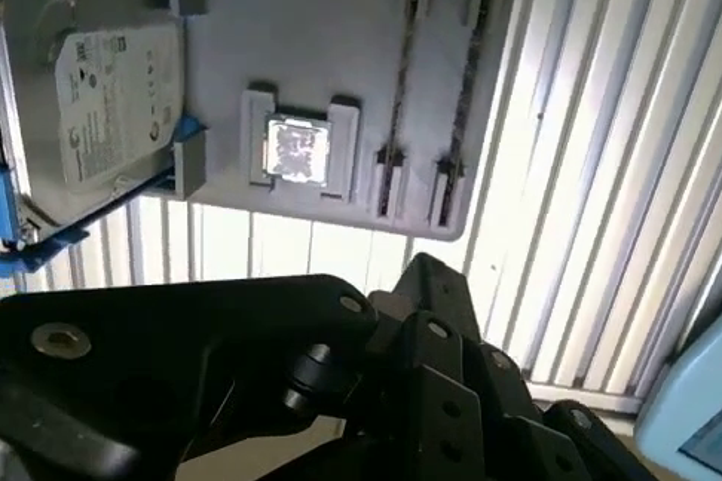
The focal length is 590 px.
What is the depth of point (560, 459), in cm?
9.3
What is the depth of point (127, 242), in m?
0.38
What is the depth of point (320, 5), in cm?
30.8
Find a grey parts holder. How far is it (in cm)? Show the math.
Position in the image: (342, 70)
Opposite edges: (186, 95), (492, 95)
Size in the image = 492 - 186 = 306 px
Physical size ~ 17.3 cm
Depth = focal length * physical size / size in the image = 590 * 17.3 / 306 = 33.4 cm
